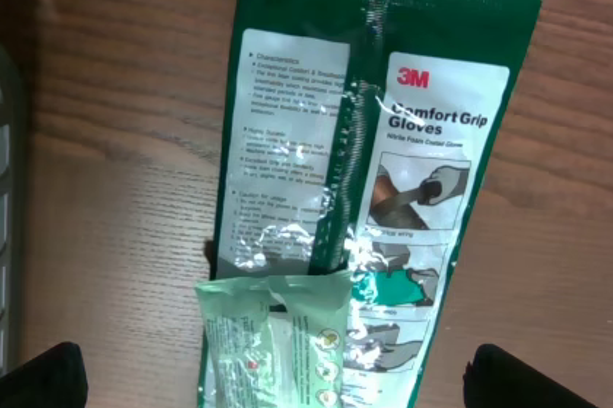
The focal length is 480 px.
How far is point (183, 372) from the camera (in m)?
0.300
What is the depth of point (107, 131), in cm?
24.5
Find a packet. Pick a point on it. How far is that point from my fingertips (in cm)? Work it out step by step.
Where the fingertips would meet: at (267, 370), depth ≈ 9.5 cm
Packet: at (383, 29), depth ≈ 22.1 cm
Ahead = object depth - fingertip depth = 22.1 - 9.5 = 12.6 cm
Right of the fingertips ≈ 5.3 cm
Down from the fingertips ≈ -11.4 cm
Distance = sqrt(ahead^2 + right^2 + down^2) = sqrt(12.6^2 + 5.3^2 + (-11.4)^2) = 17.8 cm
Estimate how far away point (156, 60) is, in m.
0.232
